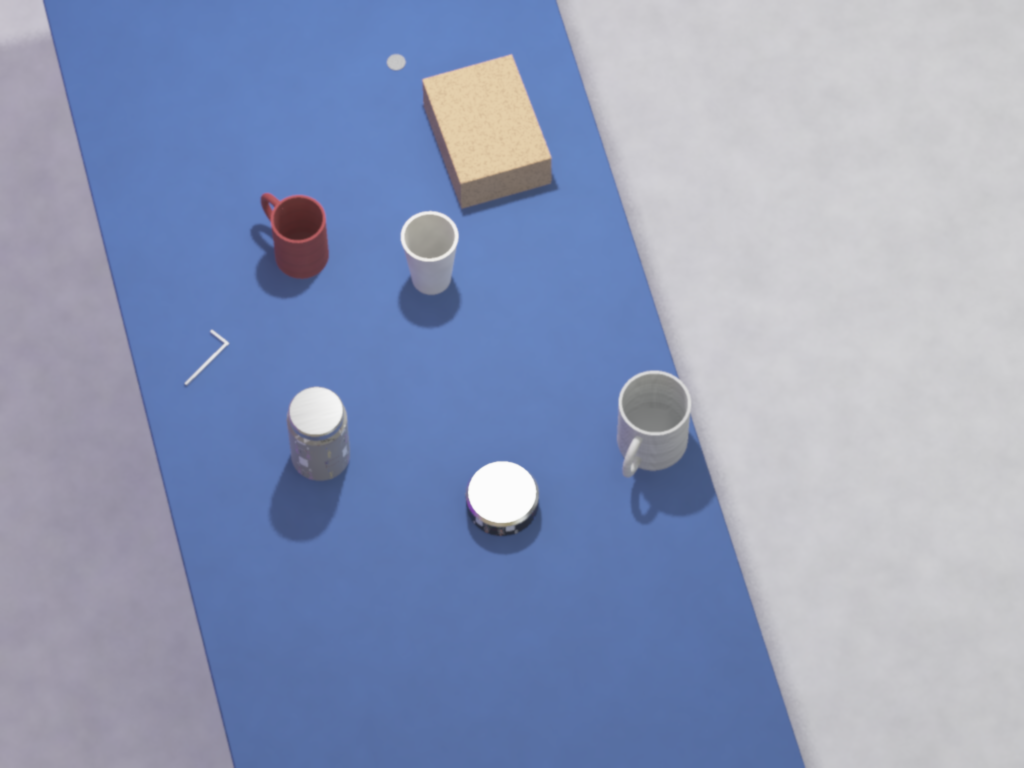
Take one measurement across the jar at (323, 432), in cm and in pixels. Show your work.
Real size ≈ 6.7 cm
Edge pixels: (289, 437), (347, 430)
Size in pixels = √((347 - 289)² + (437 - 430)²) = 58 px
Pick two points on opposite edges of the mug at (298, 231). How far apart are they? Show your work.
Real size ≈ 10.2 cm
Edge pixels: (289, 196), (310, 276)
Size in pixels = √((310 - 289)² + (276 - 196)²) = 83 px
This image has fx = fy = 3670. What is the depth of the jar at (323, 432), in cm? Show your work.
Depth = focal length · real size / size in pixels = 3670 · 6.7 / 58 = 423.9 cm
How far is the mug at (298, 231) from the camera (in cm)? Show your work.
Depth = focal length · real size / size in pixels = 3670 · 10.2 / 83 = 451.0 cm
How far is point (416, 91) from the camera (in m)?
4.55
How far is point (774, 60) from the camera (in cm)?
535.9
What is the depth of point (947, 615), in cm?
495.8
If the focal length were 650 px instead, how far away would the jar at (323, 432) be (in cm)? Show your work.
Depth = focal length · real size / size in pixels = 650 · 6.7 / 58 = 75.1 cm
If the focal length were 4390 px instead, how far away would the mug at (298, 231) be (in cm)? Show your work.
Depth = focal length · real size / size in pixels = 4390 · 10.2 / 83 = 539.5 cm
